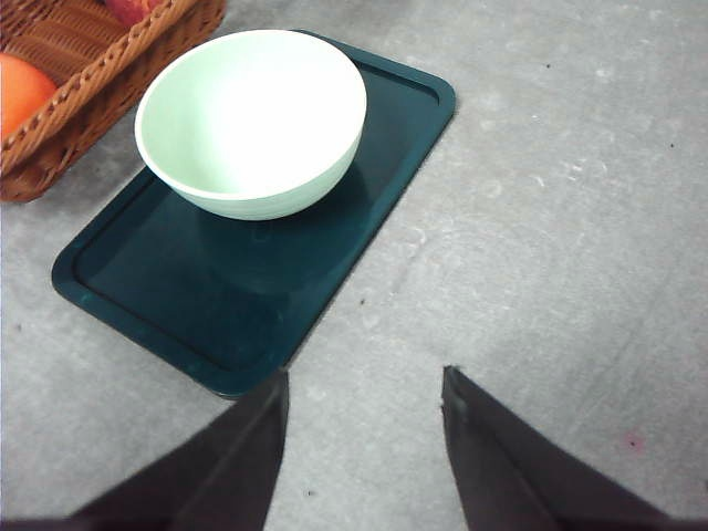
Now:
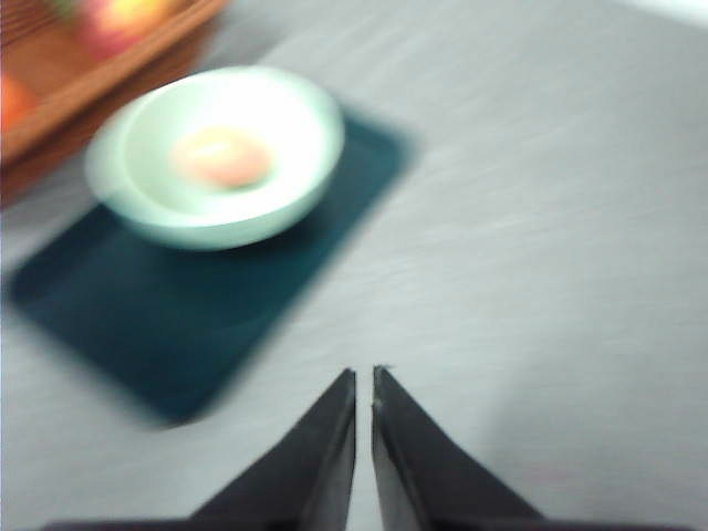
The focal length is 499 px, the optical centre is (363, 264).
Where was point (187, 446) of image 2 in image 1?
hidden
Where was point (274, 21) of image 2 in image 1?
out of view
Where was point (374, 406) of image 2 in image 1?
on the gripper
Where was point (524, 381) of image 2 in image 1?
[629, 348]
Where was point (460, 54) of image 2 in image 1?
out of view
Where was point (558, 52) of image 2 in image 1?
out of view
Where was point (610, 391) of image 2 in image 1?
out of view
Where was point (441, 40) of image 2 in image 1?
out of view
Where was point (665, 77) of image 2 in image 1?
out of view
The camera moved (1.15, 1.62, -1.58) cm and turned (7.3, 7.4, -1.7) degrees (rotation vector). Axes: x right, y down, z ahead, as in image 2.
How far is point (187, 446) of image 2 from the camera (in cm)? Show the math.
Match in image 1: hidden, so can't triangulate
Depth ≈ 26.4 cm
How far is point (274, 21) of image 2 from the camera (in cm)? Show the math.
Match in image 1: out of view, so can't triangulate
Depth ≈ 51.1 cm
